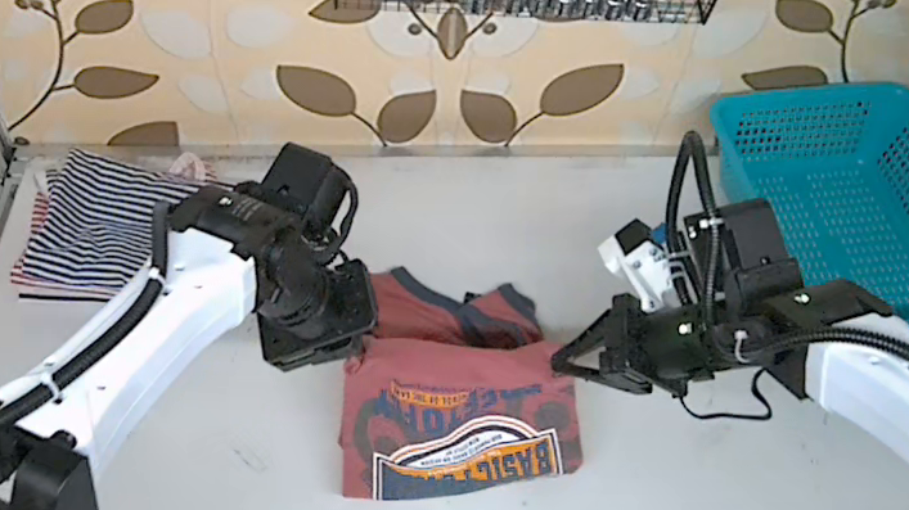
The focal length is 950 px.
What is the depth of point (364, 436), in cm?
88.7
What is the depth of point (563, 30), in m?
1.125
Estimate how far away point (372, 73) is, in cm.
117.1
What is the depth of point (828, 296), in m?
0.648
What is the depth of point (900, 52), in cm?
113.8
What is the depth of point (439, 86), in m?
1.193
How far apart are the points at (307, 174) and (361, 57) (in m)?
0.481
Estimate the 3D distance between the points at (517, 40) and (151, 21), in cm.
43.5
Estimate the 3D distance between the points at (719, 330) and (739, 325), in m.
0.063
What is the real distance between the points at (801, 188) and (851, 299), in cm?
59.3
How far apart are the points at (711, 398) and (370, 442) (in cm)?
37.9
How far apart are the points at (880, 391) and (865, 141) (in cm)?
70.5
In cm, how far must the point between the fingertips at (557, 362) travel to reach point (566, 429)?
7.1
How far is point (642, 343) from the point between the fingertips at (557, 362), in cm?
10.6
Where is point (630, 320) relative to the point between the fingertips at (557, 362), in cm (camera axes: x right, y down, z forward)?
4.4, -4.5, -8.7
